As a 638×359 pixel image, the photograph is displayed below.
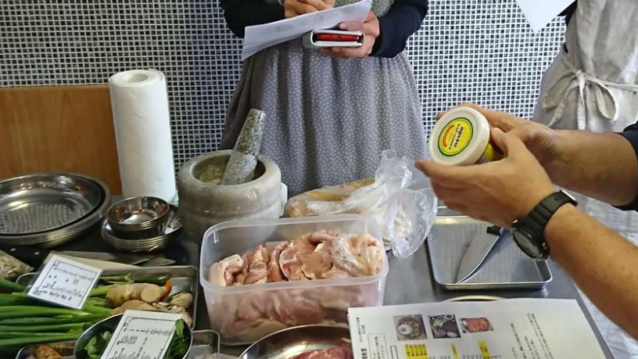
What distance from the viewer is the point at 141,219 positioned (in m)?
1.73

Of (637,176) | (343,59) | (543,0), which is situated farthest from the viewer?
(343,59)

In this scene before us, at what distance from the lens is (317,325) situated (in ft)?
4.79

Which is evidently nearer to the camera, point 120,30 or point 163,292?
point 163,292

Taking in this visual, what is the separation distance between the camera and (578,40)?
7.25 ft

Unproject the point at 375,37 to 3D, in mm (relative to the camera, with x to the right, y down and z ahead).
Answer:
(146, -361, 2260)

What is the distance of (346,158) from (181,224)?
2.74ft

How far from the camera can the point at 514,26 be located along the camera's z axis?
3059 millimetres

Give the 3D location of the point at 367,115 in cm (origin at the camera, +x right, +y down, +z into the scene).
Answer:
(13, -18, 246)

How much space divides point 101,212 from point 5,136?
147cm

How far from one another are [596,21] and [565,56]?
0.16m

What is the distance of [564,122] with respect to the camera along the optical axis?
89.1 inches

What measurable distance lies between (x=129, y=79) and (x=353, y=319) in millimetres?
741

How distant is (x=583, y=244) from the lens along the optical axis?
1.16m

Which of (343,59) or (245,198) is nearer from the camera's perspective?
(245,198)

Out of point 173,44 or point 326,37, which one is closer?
point 326,37

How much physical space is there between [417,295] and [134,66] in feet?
5.77

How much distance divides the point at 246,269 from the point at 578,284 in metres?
0.57

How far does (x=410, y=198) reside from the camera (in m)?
1.74

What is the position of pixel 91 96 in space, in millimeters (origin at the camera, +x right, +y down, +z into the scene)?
(-754, -281, 3095)

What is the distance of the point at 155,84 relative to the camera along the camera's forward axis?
1.84m

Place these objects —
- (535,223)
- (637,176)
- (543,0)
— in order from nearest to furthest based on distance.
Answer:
1. (535,223)
2. (637,176)
3. (543,0)

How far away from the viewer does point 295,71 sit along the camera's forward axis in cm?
240
